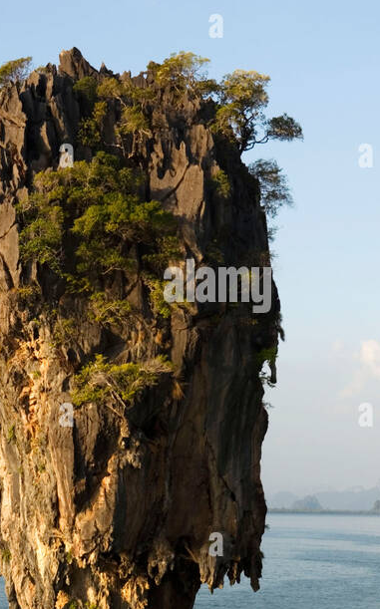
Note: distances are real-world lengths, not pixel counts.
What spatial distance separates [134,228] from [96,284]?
9.74 ft

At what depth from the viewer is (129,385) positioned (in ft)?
140

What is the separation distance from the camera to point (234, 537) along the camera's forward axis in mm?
46039

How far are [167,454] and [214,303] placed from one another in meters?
6.89

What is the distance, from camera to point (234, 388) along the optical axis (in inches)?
1820

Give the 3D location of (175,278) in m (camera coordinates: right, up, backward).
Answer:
(-0.64, 1.10, -44.39)

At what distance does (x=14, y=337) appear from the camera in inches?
1804

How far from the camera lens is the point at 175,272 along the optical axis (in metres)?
44.6

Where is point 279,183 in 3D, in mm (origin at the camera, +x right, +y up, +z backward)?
(4474, 6007, -51771)

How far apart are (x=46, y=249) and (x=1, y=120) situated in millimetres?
6740

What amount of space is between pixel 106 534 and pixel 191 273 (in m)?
11.5

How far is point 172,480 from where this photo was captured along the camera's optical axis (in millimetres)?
45715

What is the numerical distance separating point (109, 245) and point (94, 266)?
1.12 m

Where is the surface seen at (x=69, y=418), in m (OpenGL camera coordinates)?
(-4.98, -4.70, -42.91)

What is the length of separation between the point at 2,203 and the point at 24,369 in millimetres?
7293

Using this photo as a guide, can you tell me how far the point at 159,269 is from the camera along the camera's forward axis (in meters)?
45.1

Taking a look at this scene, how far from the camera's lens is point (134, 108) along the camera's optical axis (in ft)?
157

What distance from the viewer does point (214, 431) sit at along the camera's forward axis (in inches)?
1801
